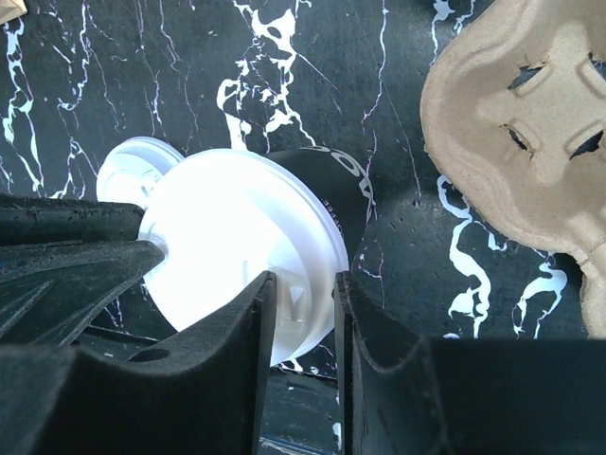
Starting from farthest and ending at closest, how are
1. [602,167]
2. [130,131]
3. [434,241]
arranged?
[130,131] → [434,241] → [602,167]

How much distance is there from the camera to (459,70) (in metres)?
0.169

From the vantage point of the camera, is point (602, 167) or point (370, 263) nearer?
point (602, 167)

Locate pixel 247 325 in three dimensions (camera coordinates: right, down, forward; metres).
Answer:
(-0.013, 0.024, 0.100)

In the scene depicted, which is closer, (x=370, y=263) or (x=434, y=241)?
(x=434, y=241)

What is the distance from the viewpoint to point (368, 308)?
10.6cm

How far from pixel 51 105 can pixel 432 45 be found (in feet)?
0.939

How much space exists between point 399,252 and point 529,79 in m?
0.119

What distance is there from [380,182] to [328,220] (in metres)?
0.109

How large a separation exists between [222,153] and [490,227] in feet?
0.521

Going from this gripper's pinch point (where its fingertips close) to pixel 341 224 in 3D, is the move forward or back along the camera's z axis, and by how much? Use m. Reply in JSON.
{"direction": "forward", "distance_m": 0.034}

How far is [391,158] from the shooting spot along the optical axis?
0.779ft

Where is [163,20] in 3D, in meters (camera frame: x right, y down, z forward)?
(-0.088, -0.131, 0.265)

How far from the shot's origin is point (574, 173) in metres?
0.190

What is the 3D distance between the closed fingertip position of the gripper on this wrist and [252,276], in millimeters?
19

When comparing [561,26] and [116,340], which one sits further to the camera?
[116,340]

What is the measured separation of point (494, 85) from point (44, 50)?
1.021 feet

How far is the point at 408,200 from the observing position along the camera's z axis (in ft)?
0.794

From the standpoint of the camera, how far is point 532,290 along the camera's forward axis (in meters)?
0.230

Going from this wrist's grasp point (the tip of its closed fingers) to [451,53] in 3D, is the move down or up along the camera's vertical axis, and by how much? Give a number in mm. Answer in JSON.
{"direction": "up", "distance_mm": 90}

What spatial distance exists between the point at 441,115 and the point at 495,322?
0.460ft

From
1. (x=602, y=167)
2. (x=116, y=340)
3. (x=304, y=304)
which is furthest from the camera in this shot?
(x=116, y=340)

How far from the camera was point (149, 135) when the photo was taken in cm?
30.0

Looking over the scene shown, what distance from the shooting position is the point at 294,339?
0.154 m

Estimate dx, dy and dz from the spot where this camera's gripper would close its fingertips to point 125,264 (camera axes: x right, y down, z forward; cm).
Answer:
(-6.4, -0.6, 0.1)

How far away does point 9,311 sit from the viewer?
0.422 feet

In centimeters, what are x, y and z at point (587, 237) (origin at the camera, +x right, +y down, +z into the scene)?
(12.5, 0.4, 17.3)
